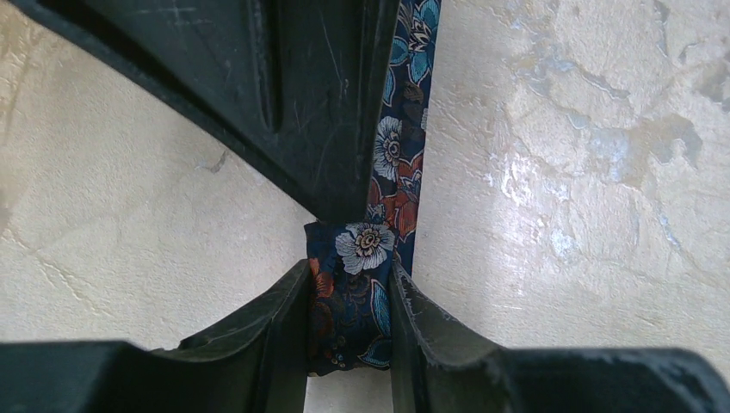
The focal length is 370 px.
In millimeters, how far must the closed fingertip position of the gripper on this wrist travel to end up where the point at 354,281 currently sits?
17

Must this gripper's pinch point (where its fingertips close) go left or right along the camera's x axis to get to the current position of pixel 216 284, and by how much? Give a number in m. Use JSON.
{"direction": "left", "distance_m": 0.059}

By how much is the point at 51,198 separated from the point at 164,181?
0.175 ft

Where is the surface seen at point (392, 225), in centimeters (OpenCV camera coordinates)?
(0.9, 0.7, 14.4)

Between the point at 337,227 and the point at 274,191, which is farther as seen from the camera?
the point at 274,191

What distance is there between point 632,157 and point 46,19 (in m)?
0.192

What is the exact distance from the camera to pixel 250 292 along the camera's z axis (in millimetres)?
158

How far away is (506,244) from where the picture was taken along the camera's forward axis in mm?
156

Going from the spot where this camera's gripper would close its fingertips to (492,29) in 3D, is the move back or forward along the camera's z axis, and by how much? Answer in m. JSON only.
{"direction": "forward", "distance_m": 0.018}

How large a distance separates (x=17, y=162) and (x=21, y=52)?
53mm

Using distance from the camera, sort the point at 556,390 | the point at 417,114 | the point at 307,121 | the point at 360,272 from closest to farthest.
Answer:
the point at 556,390
the point at 307,121
the point at 360,272
the point at 417,114

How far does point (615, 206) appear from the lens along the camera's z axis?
156 mm

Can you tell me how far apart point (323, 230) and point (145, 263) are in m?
0.087

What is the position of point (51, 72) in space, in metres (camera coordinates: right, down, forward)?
(-0.150, -0.064, 0.174)

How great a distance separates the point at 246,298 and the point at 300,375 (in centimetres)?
7.2

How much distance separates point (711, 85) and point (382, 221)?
0.155 meters

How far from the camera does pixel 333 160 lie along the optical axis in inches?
3.62

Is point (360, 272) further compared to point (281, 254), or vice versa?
point (281, 254)

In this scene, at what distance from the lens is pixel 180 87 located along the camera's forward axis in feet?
0.250

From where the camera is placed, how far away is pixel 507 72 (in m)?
0.164

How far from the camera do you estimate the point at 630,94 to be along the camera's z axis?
0.161 metres

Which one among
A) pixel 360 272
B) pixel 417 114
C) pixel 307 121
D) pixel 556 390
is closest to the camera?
pixel 556 390

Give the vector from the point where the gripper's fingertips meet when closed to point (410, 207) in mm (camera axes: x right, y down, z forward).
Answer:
(24, -24, 3)

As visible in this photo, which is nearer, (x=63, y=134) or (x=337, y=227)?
(x=337, y=227)

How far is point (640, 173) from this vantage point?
157 millimetres

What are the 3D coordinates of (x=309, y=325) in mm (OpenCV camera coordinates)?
(-17, 34, 107)

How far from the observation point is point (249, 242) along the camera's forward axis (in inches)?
6.32
